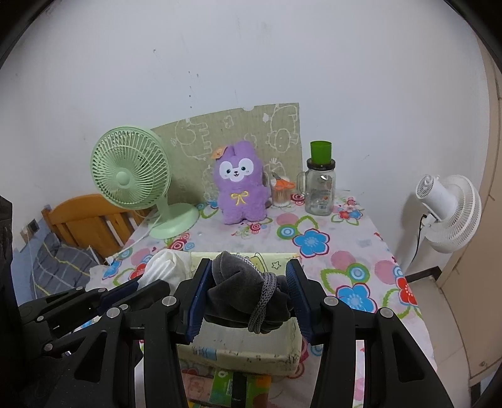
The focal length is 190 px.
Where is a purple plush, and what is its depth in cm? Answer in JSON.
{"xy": [243, 197], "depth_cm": 48.7}
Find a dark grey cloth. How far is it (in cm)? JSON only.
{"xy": [234, 298], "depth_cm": 9.3}
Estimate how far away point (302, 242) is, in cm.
42.3
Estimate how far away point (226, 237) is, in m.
0.48
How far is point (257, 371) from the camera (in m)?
0.18
